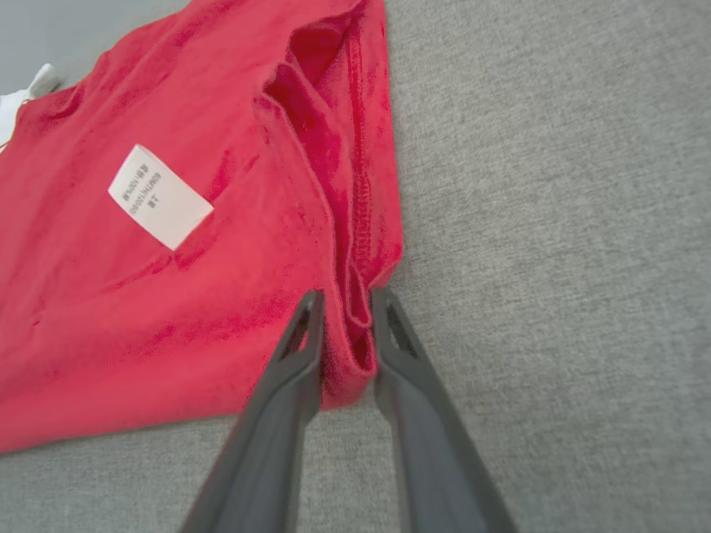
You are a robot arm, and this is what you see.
(1) How far off is the surface at (488, 235) from whoever took this picture?
Solution: 125 mm
(2) distance from camera to the surface at (288, 84)?
Solution: 154 mm
(3) How far does the camera sit from the surface at (324, 111)?
Solution: 152 mm
(4) Could you estimate how far the surface at (691, 58) is from the camera?
Solution: 121 mm
(5) Find the distance between the surface at (494, 235) and the camera.
Solution: 124 mm
(6) The surface at (694, 140) closer than 49 mm to the lens?
Solution: no
(7) how far the surface at (634, 150) from the surface at (691, 58)
Solution: 35 mm
